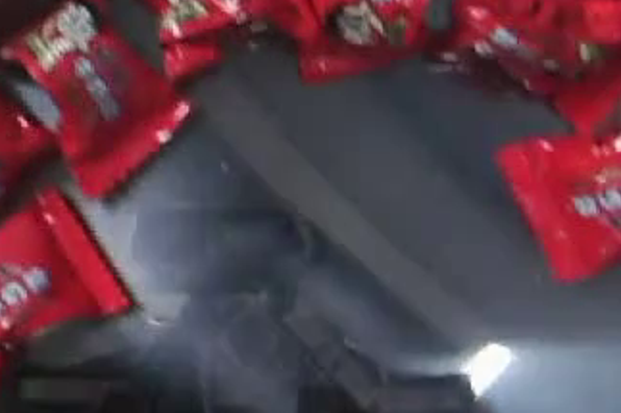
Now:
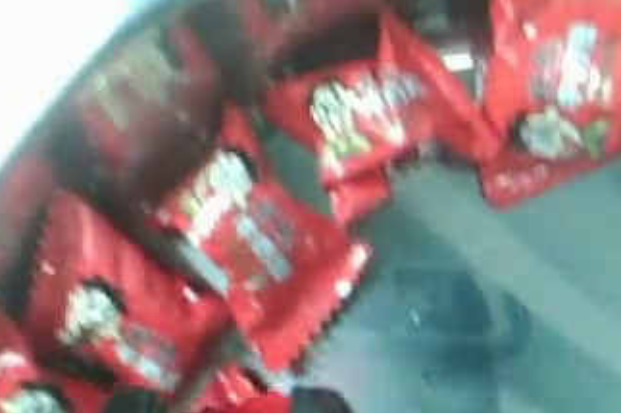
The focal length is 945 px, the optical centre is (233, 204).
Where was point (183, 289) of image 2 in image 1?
[17, 115]
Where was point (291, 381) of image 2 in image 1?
[103, 208]
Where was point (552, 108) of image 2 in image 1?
[365, 3]
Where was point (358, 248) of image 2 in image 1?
[182, 103]
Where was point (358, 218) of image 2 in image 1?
[186, 77]
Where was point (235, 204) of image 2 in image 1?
[78, 49]
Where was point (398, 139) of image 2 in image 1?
[233, 11]
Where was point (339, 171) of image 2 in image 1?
[176, 33]
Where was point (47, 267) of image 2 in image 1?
out of view
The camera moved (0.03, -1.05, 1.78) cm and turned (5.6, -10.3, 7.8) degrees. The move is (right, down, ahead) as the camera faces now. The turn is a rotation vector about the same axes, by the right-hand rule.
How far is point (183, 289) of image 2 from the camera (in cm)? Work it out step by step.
Match in image 1: (17, 115)
Lens distortion: small
Corrected for the turn = (17, 115) rotated by (-5.6, 10.3, -7.8) degrees = (187, 227)
Parallax in y = 227 - 289 = -62 px
Pixels from centre = 227 - 204 = 23 px
Depth = (focal length * move down - pixels from centre * move ahead) / parallax = (945 * (-1.05) - 23 * 1.78) / (-62) = (-992.25 - 40.94) / (-62) = -1033.19 / (-62) = 16.7 cm
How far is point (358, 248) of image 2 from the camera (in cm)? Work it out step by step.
Match in image 1: (182, 103)
Lens distortion: small
Corrected for the turn = (182, 103) rotated by (-5.6, 10.3, -7.8) degrees = (345, 192)
Parallax in y = 192 - 248 = -56 px
Pixels from centre = 192 - 204 = -12 px
Depth = (focal length * move down - pixels from centre * move ahead) / parallax = (945 * (-1.05) - (-12) * 1.78) / (-56) = (-992.25 - (-21.36)) / (-56) = -970.89 / (-56) = 17.3 cm
